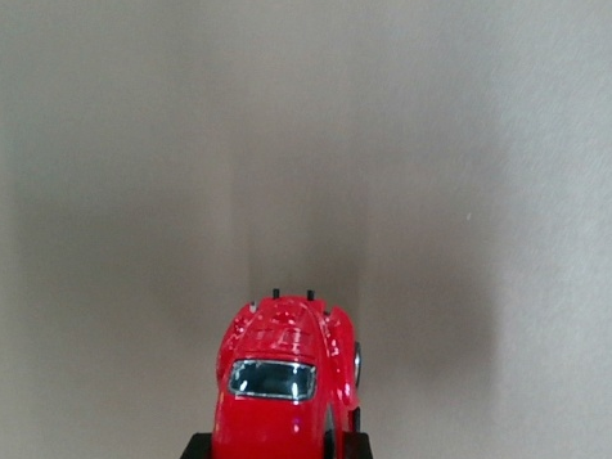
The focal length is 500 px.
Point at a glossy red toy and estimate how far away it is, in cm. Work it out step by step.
Position in the image: (289, 352)
Opposite edges: (214, 431), (342, 434)
Size in pixels = sqrt((342 - 214)^2 + (434 - 431)^2) = 128 px
Actual size: about 3.8 cm
Distance from the camera = focal length * actual size / size in pixels = 500 * 3.8 / 128 = 14.8 cm
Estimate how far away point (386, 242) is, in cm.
17.9
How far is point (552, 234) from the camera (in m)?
0.163
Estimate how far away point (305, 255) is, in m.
0.188
